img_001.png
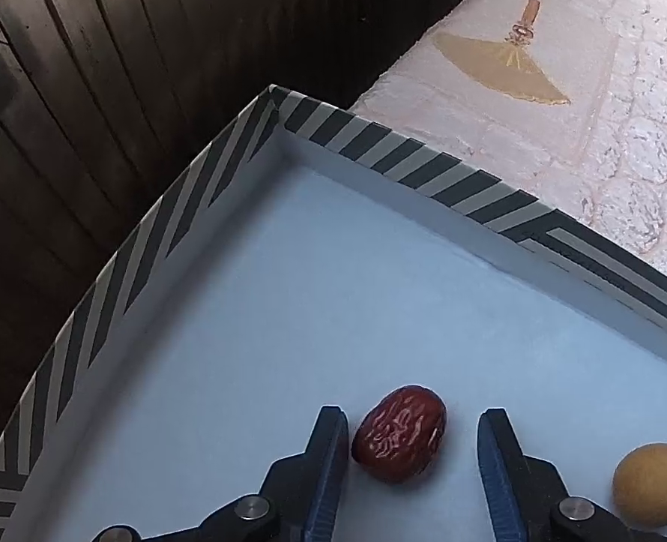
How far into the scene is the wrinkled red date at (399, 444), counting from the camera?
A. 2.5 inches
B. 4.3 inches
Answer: B
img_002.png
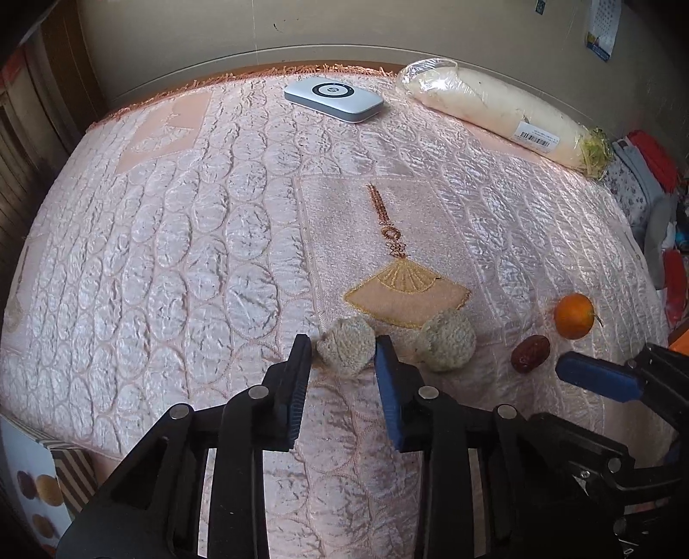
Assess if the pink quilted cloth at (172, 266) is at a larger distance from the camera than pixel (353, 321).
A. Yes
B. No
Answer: A
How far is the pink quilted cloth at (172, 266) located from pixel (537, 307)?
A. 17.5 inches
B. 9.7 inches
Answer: B
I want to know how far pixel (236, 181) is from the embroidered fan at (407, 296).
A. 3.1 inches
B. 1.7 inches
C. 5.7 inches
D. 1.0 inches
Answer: C
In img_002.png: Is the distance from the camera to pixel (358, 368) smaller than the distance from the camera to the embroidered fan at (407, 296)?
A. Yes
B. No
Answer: A
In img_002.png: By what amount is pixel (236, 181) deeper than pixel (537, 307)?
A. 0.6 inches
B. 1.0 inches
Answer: B
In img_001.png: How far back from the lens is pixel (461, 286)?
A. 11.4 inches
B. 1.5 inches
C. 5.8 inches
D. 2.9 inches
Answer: C
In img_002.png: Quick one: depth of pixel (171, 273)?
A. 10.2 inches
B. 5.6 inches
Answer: B
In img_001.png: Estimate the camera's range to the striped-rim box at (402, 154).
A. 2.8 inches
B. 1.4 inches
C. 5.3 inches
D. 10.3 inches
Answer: C
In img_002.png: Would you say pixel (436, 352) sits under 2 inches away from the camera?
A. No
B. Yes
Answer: A
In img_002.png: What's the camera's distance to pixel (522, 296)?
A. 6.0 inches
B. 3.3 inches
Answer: A
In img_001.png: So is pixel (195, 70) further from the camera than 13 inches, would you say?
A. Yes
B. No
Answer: B
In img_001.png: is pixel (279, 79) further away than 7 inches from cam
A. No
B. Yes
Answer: B
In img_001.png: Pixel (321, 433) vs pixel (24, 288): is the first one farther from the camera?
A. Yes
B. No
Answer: B
